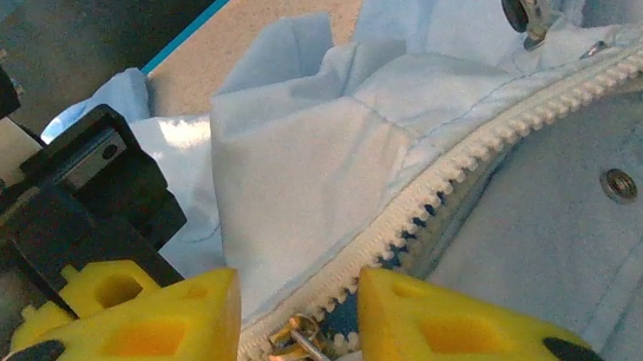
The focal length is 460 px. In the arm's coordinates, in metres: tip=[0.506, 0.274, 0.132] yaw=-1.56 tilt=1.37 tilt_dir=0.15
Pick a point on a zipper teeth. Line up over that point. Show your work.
Zipper teeth: at (251, 348)
Going straight down, the gripper lands: below the picture
Offset right in the picture ~ -0.026 m
Offset up in the picture ~ 0.001 m
Picture right, in the arm's axes = (cos(yaw), sin(yaw)) = (cos(-1.56), sin(-1.56)) = (0.011, -1.000)
Picture up, in the arm's axes = (-sin(yaw), cos(yaw)) = (1.000, 0.011)
Move = offset right * picture right + offset up * picture up = -0.026 * (0.011, -1.000) + 0.001 * (1.000, 0.011) = (0.001, 0.026) m
New position = tip + move = (0.506, 0.274) + (0.001, 0.026) = (0.507, 0.300) m
Distance to move = sqrt(0.001**2 + 0.026**2) = 0.026 m
Lined up to begin with (within 0.02 m)? 0.026 >= 0.02, so no
